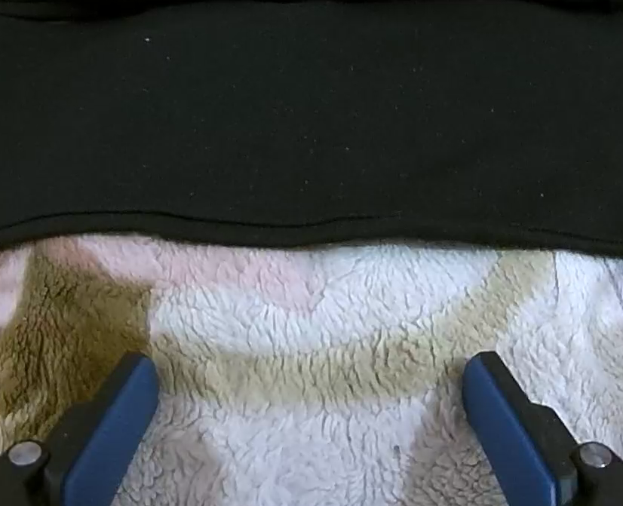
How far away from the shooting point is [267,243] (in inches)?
5.20

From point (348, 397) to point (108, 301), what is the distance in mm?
71

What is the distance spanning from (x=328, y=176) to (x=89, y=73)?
124 millimetres

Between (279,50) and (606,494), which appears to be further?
(279,50)

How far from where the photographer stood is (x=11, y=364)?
111mm

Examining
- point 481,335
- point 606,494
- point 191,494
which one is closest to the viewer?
point 606,494

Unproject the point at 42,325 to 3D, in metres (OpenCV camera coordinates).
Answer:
(-0.078, 0.022, 0.118)

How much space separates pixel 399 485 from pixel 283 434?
3.0 cm

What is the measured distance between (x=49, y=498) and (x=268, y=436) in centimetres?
5.5

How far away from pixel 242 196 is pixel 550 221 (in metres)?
0.101

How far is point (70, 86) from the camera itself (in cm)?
17.4

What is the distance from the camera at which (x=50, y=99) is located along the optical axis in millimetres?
170

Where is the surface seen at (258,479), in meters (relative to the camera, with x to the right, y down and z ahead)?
(-0.012, 0.053, 0.098)

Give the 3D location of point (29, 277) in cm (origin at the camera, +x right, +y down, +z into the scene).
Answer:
(-8.9, 0.9, 12.7)

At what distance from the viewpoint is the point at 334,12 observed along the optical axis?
21.8 centimetres

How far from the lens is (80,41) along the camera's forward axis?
199 millimetres

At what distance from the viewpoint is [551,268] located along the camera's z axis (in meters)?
0.133

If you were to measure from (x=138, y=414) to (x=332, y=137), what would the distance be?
108 mm

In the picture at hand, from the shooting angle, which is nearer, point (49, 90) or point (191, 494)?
point (191, 494)

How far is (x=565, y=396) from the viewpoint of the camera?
0.355 feet

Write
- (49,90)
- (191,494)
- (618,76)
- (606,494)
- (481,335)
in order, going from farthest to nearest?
(618,76)
(49,90)
(481,335)
(191,494)
(606,494)

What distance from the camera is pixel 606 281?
13.2cm

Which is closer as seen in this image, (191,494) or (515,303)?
(191,494)
